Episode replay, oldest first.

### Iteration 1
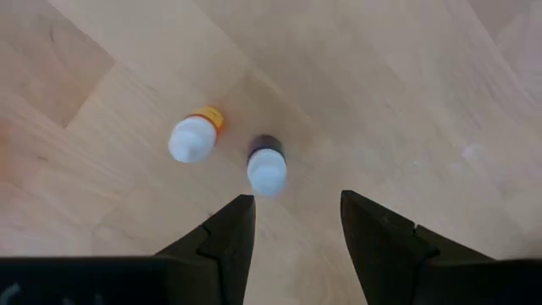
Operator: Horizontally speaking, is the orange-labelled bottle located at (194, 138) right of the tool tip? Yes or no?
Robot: No

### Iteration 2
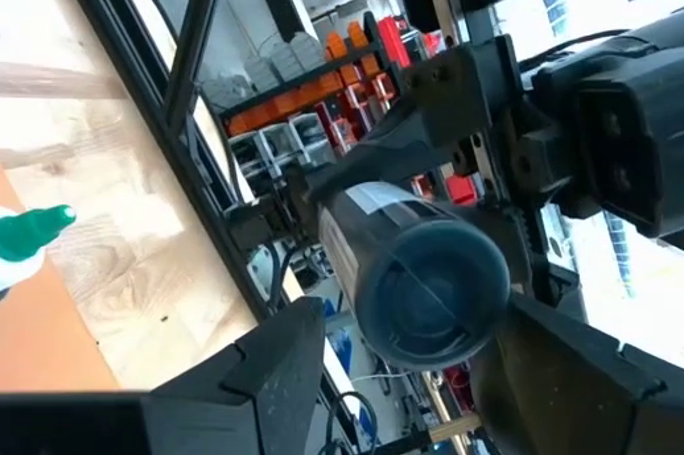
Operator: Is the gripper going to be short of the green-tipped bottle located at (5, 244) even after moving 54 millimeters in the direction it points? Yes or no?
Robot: No

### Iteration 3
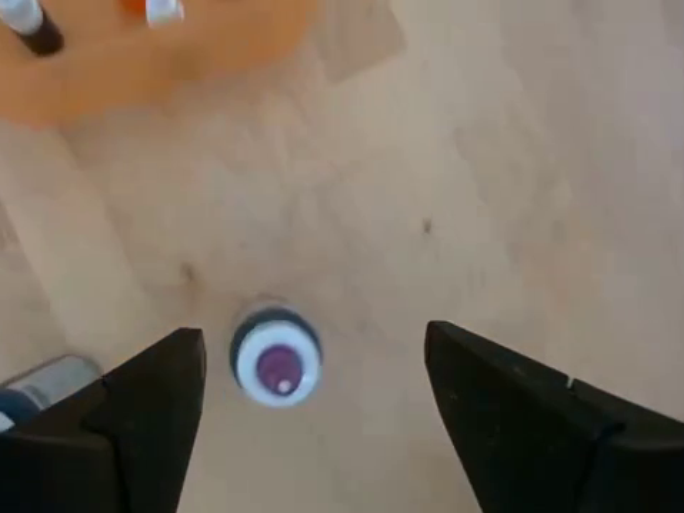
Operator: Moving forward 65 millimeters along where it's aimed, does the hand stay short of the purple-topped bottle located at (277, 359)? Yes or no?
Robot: No
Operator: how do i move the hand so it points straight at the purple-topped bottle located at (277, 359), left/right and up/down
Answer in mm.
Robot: Left 9 millimeters, then down 25 millimeters
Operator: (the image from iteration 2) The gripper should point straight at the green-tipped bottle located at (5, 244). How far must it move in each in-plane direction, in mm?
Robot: Left 127 millimeters, then up 5 millimeters
